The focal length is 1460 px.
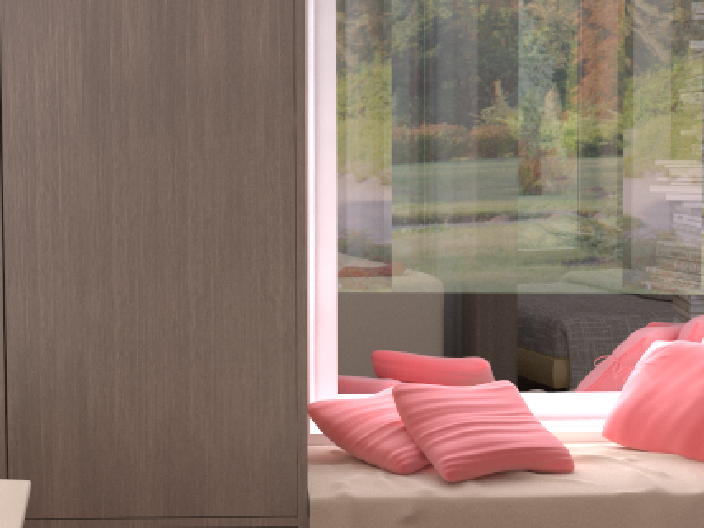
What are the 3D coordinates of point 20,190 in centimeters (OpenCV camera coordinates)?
(-77, -17, 334)

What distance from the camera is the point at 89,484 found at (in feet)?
11.2

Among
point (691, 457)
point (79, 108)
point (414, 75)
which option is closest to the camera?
point (79, 108)

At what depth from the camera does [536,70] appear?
4.12 m

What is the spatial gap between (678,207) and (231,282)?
145 centimetres

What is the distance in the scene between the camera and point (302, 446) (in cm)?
343

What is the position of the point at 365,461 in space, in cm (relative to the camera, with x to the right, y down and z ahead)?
(3, 50, 374)

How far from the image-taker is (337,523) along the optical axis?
3431 millimetres

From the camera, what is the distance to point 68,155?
334cm

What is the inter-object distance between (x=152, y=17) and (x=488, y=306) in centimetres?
137

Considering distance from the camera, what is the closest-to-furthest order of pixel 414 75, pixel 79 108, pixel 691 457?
pixel 79 108, pixel 691 457, pixel 414 75

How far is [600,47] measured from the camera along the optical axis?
4.13m

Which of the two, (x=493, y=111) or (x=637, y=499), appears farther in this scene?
(x=493, y=111)

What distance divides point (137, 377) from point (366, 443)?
667 mm

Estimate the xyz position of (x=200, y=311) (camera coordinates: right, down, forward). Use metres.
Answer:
(-0.35, 0.11, 3.39)

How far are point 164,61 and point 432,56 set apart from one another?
1.01m

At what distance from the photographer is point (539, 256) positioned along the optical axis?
4166 millimetres

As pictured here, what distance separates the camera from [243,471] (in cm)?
343

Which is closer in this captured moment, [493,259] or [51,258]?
[51,258]

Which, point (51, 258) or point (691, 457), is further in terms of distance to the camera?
point (691, 457)

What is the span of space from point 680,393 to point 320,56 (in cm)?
132

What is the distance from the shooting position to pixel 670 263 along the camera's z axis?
4194 mm

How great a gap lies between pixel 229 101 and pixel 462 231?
103cm
